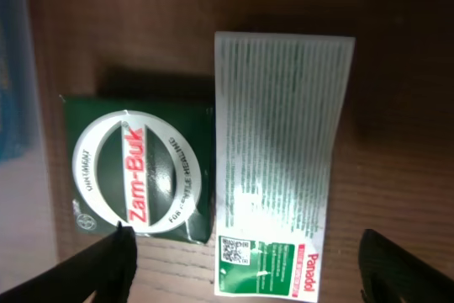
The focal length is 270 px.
Would the green pack seen at (140, 142) make it through a 100 mm-wide passage? Return a boolean.
True
